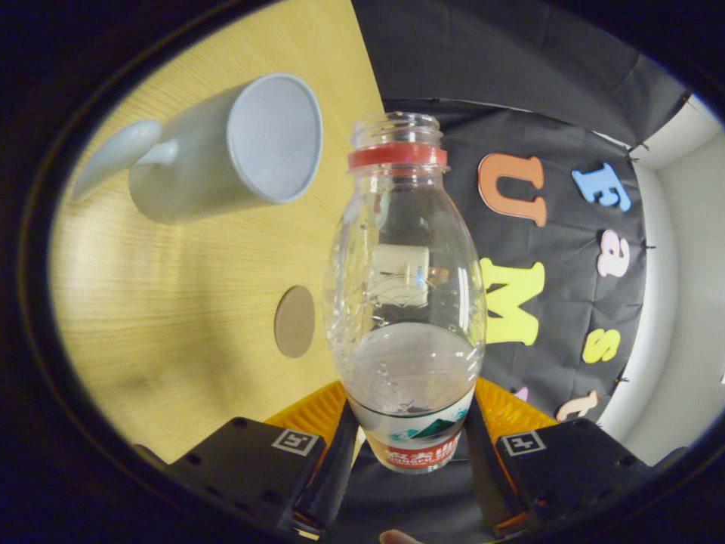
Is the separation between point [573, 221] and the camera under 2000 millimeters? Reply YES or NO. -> YES
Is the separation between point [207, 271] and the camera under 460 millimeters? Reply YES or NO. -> YES
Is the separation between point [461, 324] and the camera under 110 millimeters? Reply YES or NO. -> YES
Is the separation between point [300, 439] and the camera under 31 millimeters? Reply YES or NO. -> NO
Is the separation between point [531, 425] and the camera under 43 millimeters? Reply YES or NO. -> NO
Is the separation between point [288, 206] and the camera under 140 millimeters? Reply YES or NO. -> NO
